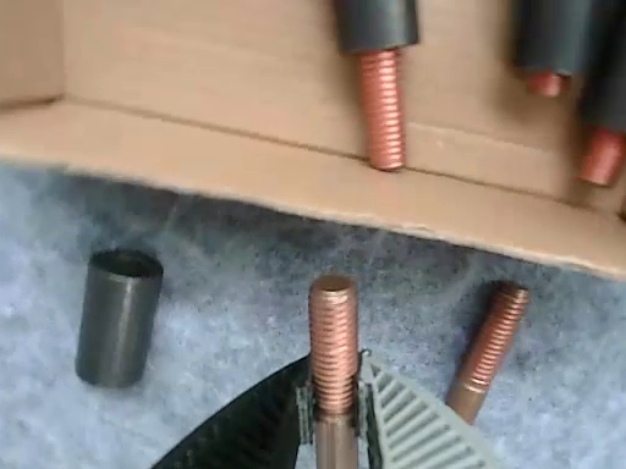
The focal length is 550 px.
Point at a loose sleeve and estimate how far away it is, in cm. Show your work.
Position in the image: (119, 318)
Opposite edges: (107, 386), (129, 250)
Size in the image = sqrt((129 - 107)^2 + (386 - 250)^2) = 138 px
Actual size: about 3.6 cm
Depth = focal length * actual size / size in the image = 550 * 3.6 / 138 = 14.3 cm
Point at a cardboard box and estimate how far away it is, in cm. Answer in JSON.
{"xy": [314, 177], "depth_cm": 11.1}
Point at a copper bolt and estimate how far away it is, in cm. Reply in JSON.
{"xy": [335, 320], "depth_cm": 11.0}
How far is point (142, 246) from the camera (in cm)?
14.7
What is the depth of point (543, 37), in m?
0.114
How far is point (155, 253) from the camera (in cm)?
14.8
